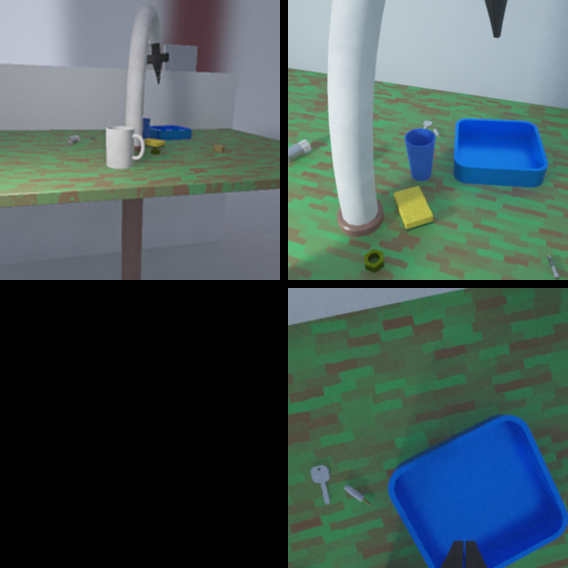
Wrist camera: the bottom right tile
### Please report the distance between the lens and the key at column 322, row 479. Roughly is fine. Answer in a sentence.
It's 43 centimetres away.

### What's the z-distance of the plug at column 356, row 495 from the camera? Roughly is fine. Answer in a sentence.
I'd say 43 centimetres.

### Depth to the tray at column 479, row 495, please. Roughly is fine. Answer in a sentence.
The camera is 43 centimetres from the tray at column 479, row 495.

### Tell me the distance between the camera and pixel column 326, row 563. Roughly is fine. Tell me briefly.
Estimated at 44 centimetres.

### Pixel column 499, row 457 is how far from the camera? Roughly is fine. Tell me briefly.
Roughly 43 centimetres.

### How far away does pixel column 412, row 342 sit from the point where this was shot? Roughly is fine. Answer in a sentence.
The depth is 42 centimetres.

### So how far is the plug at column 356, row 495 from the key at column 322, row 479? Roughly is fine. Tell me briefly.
Looks like 5 centimetres.

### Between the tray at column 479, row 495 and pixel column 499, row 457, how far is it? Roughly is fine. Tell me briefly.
Around 6 centimetres, point to point.

